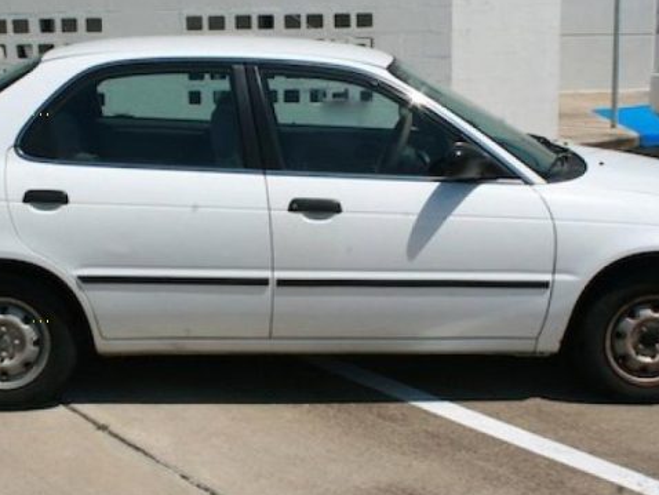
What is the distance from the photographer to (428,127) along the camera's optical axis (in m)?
5.30

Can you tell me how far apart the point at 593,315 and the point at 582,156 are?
3.39 ft

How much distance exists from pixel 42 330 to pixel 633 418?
8.91ft

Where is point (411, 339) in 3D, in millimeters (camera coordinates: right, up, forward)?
(373, -421, 5358)

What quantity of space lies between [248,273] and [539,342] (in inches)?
54.5

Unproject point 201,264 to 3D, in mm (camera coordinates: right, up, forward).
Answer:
(-559, -72, 5139)

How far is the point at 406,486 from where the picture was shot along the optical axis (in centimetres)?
466

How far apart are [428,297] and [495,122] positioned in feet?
3.42

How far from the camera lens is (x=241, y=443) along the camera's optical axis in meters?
5.04

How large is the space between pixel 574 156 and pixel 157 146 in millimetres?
2123

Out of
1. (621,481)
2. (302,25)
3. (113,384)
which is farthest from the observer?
(302,25)

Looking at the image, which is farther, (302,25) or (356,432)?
(302,25)

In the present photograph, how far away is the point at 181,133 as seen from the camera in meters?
5.36

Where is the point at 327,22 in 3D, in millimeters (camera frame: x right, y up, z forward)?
(-21, 2160, 11297)

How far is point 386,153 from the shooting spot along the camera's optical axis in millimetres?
5307

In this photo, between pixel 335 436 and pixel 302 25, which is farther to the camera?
pixel 302 25

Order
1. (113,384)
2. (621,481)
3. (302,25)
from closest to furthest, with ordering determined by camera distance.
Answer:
(621,481), (113,384), (302,25)

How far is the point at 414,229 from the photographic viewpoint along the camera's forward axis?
5.17 m

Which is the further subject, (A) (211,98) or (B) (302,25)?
(B) (302,25)

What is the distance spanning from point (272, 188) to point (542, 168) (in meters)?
1.28

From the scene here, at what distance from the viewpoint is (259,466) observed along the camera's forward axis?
4.81 meters

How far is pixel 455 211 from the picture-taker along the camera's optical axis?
5195 millimetres

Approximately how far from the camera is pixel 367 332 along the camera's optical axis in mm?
5319
